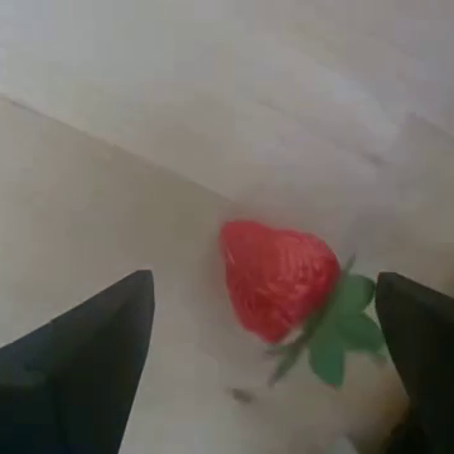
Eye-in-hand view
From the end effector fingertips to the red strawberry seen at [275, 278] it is 0.013 m.
